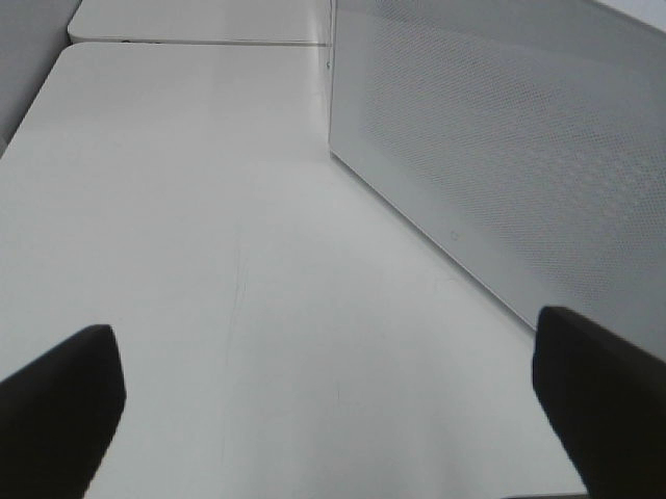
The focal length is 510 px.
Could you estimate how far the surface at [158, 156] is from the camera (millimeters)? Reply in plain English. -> The surface at [158, 156] has a depth from the camera of 532 mm.
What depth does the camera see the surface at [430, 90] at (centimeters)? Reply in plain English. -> The surface at [430, 90] appears at a camera distance of 37.5 cm.
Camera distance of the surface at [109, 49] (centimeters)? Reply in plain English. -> Along the camera's viewing axis, the surface at [109, 49] is 66.6 cm out.
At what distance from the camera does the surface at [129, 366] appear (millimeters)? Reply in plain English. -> From the viewpoint of this photo, the surface at [129, 366] is 378 mm away.
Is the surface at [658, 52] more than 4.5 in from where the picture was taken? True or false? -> True
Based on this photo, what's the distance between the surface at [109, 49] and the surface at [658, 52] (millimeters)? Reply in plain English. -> The surface at [658, 52] lies at a distance from the surface at [109, 49] of about 627 mm.
